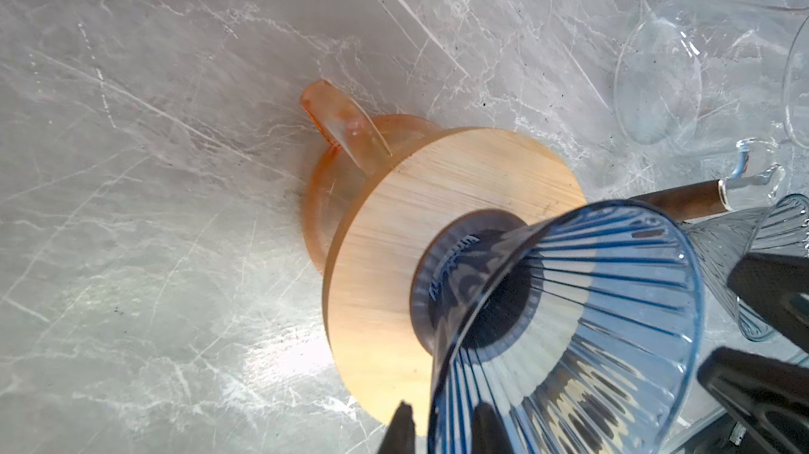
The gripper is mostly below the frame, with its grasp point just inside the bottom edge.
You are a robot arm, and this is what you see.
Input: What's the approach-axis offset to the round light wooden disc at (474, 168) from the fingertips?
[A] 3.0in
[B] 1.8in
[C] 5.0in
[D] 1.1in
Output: A
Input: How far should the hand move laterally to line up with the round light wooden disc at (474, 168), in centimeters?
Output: Right: 1.2cm
